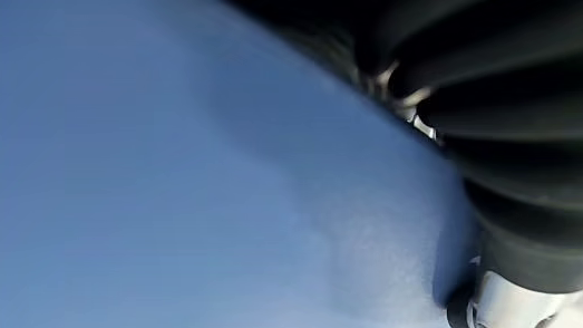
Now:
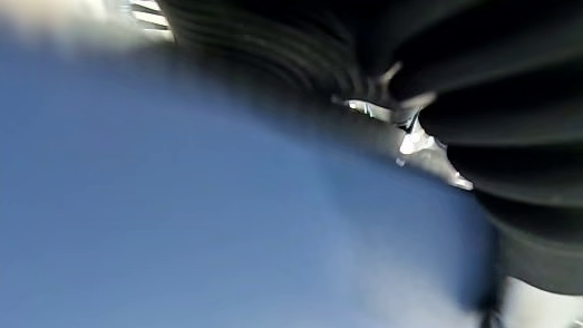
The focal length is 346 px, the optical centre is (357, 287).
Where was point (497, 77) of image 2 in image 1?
on the gripper
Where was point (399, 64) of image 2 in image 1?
on the gripper
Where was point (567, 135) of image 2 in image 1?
on the gripper
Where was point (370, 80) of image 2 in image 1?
on the gripper
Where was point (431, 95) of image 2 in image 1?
on the gripper
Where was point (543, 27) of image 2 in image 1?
on the gripper
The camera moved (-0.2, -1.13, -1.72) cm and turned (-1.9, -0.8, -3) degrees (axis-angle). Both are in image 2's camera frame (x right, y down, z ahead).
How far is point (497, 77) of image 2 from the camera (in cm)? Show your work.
In image 1: it moves with the camera, so can't triangulate
Depth by eye ≈ 5.1 cm
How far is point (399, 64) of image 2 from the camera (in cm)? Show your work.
In image 1: it moves with the camera, so can't triangulate
Depth by eye ≈ 5.6 cm
